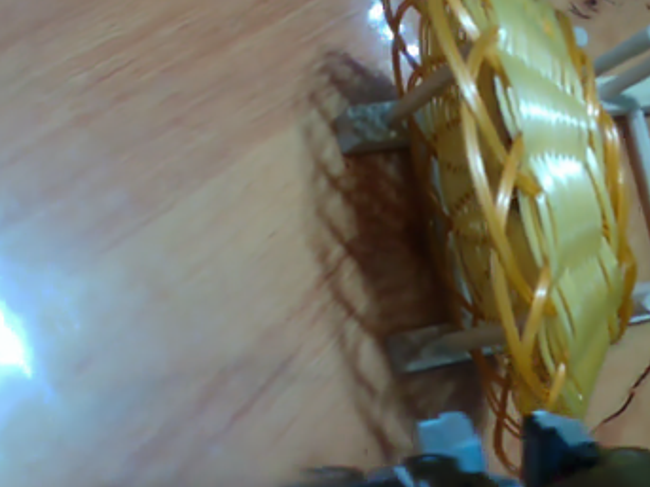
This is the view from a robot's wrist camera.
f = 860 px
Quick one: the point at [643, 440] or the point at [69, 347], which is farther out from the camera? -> point at [643, 440]
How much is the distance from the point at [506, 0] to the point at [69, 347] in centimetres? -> 23.4
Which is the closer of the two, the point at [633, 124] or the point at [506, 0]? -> point at [506, 0]
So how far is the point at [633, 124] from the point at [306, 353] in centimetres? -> 22.5
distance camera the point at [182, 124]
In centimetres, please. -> 40.2
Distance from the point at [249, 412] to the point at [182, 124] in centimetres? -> 13.6
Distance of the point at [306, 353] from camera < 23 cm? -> No
